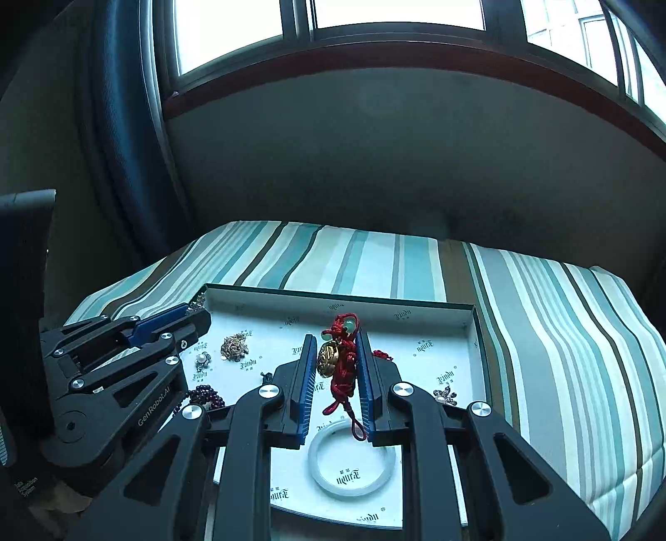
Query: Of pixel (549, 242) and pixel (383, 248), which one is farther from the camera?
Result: pixel (549, 242)
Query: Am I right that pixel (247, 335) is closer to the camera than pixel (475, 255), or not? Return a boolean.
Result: true
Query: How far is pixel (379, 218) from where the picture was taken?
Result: 27.3 inches
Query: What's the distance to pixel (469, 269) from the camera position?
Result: 14.3 inches
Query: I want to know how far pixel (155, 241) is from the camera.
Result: 27.4 inches
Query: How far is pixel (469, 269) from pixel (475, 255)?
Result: 1.8 inches
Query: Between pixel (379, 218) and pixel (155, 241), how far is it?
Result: 28.6 inches
